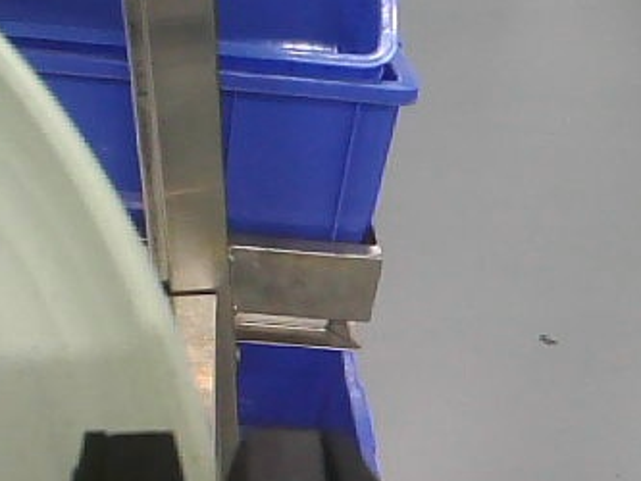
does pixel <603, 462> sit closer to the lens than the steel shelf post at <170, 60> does Nope
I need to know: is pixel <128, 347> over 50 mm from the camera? Yep
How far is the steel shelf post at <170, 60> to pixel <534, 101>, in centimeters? Somewhere around 227.2 cm.
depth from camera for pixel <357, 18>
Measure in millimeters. Looks like 845 mm.
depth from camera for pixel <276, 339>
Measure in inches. Estimated at 32.8 in.
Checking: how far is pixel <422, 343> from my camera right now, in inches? That's 73.3 in.
